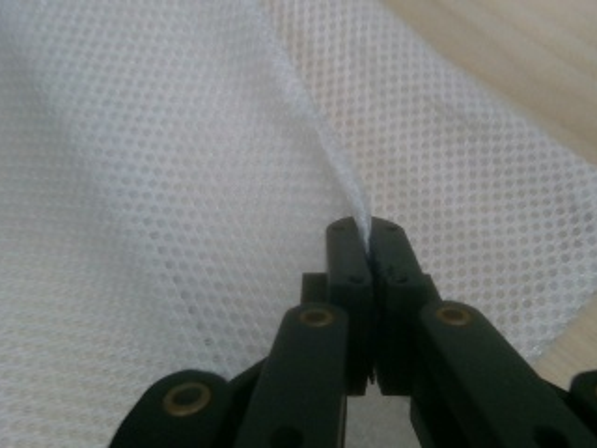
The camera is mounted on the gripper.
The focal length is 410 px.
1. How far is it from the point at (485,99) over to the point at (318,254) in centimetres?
roughly 8.4 cm
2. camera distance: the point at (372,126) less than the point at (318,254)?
No.
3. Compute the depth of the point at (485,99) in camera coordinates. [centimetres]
It's about 14.1 cm away.
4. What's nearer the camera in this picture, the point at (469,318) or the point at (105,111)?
It's the point at (469,318).
